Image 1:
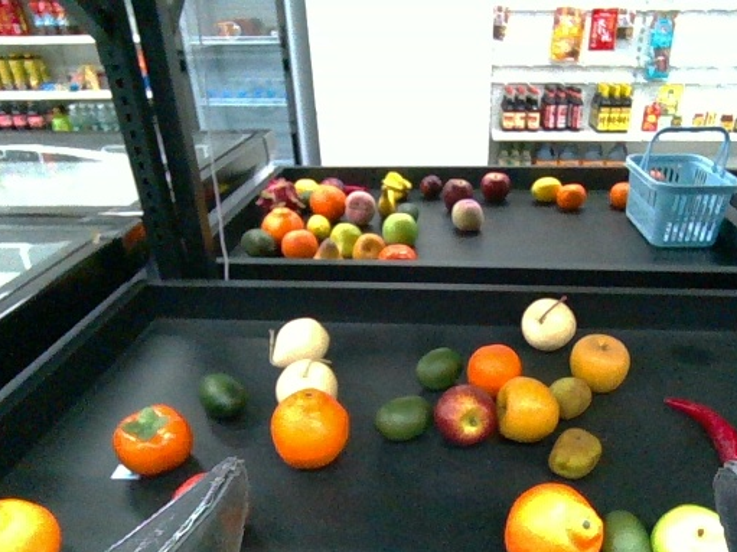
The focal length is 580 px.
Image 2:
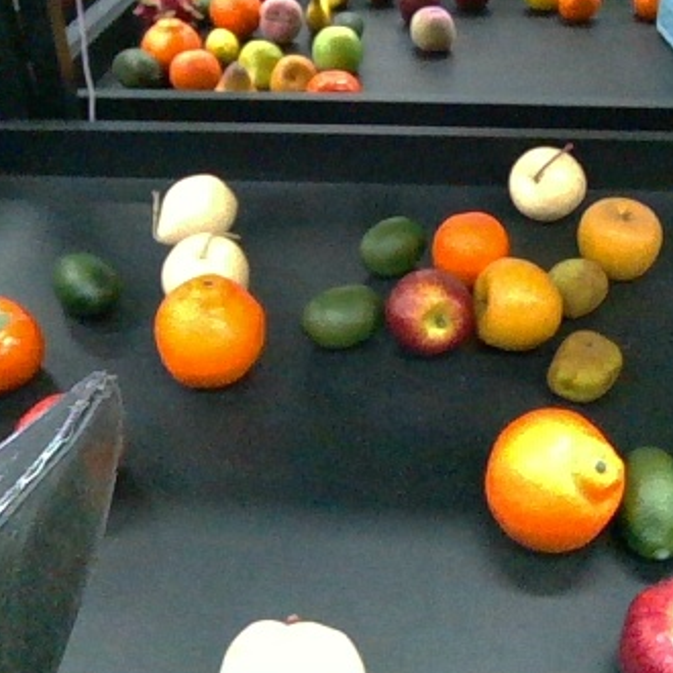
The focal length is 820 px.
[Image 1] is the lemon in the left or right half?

right

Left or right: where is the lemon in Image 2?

right

